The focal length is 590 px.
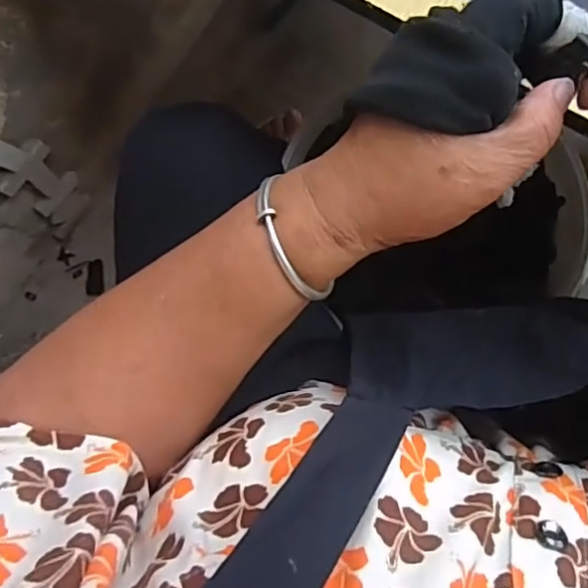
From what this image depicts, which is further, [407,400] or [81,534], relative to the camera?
[407,400]

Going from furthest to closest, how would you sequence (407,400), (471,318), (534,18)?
(471,318) → (407,400) → (534,18)

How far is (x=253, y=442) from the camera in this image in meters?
0.26

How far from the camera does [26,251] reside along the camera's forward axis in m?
0.84

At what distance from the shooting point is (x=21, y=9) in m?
0.57

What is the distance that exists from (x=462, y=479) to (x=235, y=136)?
0.29 meters

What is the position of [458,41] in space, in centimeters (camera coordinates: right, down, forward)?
(5.9, -9.2, 19.6)

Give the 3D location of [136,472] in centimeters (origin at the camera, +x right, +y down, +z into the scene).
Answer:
(-6.5, 7.2, 28.7)

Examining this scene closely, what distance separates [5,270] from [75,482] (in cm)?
66.5

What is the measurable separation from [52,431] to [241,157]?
0.792 feet

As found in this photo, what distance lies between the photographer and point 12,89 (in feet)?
2.06

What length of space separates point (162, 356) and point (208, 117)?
0.745 feet

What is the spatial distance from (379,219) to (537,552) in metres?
0.14

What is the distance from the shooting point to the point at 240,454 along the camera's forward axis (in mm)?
260

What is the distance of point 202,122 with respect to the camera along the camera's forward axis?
43.3 centimetres

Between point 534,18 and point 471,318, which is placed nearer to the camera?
point 534,18

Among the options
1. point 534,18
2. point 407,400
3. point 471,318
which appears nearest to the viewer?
point 534,18

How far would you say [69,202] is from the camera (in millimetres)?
835

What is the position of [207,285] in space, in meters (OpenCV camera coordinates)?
(-0.035, -0.007, 0.261)

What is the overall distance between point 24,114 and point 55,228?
0.698ft

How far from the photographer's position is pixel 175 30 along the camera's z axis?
2.597 feet

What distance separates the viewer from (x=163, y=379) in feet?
0.89
